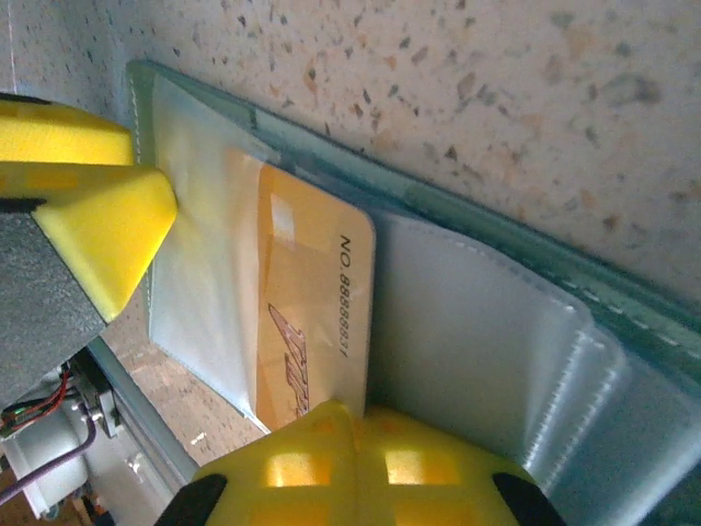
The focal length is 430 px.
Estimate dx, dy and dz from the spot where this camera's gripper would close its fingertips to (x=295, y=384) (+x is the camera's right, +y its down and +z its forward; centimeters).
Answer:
(-1.5, -0.6, 1.2)

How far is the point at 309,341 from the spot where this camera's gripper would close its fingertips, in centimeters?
2.1

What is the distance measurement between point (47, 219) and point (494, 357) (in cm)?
9.2

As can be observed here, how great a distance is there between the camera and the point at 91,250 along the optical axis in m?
0.099

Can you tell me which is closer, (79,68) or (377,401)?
(377,401)

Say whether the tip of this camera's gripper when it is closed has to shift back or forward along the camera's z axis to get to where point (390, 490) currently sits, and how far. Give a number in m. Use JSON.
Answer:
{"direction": "back", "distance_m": 0.034}

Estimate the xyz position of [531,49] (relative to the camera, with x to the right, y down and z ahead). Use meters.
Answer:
(0.023, -0.028, 0.054)

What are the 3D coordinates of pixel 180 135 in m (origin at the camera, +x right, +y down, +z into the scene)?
(-0.046, -0.035, 0.114)

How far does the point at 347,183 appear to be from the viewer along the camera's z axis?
0.267 feet

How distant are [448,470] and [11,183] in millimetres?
106

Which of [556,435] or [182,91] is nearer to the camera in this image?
[556,435]

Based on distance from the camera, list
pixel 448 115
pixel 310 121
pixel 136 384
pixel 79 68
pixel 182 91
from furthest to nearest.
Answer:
pixel 136 384, pixel 79 68, pixel 182 91, pixel 310 121, pixel 448 115

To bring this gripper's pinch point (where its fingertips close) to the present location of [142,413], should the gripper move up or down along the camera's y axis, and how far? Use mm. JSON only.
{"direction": "down", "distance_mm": 67}

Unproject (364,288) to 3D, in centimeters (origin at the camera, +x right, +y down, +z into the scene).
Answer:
(0.2, 0.4, 7.7)

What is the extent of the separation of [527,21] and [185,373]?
0.186 meters

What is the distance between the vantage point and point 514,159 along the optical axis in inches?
2.36

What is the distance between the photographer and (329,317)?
0.284 feet

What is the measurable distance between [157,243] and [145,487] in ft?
1.116

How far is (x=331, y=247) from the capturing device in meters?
0.081

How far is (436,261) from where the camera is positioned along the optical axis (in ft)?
0.227

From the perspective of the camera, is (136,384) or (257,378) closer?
(257,378)

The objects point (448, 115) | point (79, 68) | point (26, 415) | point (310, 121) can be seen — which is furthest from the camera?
point (26, 415)

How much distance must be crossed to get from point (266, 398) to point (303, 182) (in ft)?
0.221

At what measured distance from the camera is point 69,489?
0.661 meters

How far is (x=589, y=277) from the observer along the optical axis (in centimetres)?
5.8

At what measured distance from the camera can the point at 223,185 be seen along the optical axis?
10.5 cm

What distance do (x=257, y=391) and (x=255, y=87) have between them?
82 mm
